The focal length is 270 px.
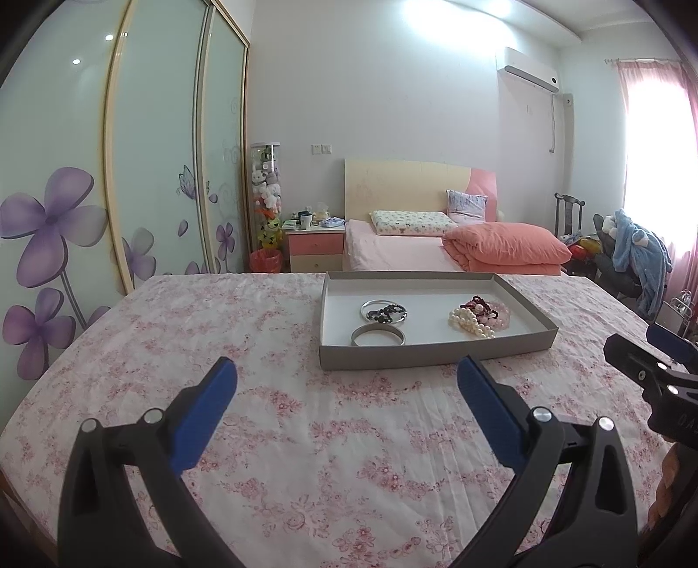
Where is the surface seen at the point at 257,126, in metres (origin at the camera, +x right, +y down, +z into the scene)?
(-0.796, -1.398, 1.966)

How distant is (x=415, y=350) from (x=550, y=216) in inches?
130.48

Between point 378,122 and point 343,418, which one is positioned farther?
point 378,122

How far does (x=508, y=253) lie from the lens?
1201mm

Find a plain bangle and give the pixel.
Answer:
(377, 337)

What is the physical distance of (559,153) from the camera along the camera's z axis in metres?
2.125

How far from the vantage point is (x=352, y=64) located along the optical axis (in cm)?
177.7

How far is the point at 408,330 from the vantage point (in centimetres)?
35.6

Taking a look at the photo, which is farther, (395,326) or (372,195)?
(372,195)

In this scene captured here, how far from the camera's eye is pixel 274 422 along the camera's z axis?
218 millimetres

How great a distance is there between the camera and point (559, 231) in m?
2.087

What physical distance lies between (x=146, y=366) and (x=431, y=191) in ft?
7.904

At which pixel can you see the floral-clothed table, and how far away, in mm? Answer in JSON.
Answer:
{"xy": [261, 437], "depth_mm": 201}

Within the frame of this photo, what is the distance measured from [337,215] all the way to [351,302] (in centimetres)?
203.4

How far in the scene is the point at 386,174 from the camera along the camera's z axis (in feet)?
7.122

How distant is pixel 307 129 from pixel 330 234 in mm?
971

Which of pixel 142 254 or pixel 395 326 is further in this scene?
pixel 142 254

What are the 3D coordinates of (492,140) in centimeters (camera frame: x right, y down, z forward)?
(143.8, -143.1, 210.1)

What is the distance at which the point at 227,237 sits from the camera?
1.844 meters
